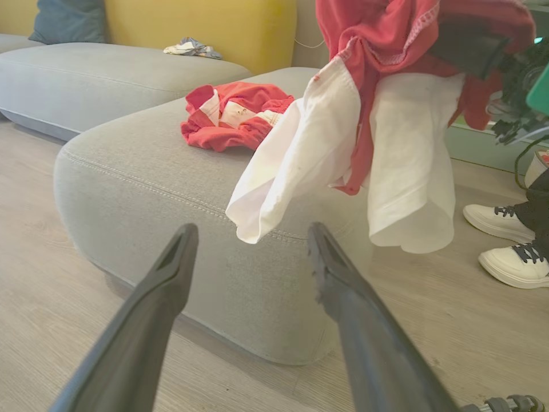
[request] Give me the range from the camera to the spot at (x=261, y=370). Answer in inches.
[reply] The distance between the lens and the spot at (x=261, y=370) is 20.7 inches.
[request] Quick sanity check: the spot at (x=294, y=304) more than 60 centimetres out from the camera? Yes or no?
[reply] No.
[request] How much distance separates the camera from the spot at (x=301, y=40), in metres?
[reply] From the viewpoint of this photo, the spot at (x=301, y=40) is 1.355 metres away.
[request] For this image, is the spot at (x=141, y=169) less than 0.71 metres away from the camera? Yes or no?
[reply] Yes.
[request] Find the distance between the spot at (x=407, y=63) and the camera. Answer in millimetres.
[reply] Relative to the camera, the spot at (x=407, y=63) sits at a depth of 162 millimetres.
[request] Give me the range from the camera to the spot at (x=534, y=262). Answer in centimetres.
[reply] From where the picture was taken, the spot at (x=534, y=262) is about 75.6 centimetres away.
